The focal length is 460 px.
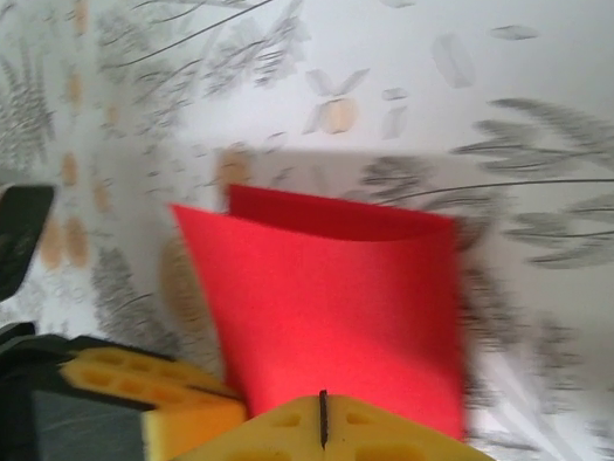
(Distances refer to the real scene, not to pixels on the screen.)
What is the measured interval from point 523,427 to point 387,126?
3.10 inches

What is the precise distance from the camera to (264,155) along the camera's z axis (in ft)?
0.487

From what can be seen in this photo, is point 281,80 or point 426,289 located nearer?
point 426,289

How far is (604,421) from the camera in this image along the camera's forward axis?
0.090 metres

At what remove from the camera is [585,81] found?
87 mm

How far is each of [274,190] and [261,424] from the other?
0.083m

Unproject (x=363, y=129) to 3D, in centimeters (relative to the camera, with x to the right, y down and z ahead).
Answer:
(1.5, -2.7, 12.3)

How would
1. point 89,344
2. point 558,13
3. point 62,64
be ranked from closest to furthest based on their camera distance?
point 558,13, point 89,344, point 62,64

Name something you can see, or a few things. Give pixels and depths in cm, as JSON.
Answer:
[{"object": "sheet", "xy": [338, 303], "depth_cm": 12.1}]

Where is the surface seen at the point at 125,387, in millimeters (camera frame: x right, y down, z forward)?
(-60, 52, 151)

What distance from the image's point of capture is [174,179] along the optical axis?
0.184 m

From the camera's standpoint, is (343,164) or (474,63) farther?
(343,164)

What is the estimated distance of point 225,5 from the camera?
154mm

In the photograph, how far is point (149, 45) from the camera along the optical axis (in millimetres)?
187

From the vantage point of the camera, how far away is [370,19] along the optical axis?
0.118 m

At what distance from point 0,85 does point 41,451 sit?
27.2 cm

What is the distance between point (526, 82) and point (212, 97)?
0.106 meters

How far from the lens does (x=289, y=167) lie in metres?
0.142
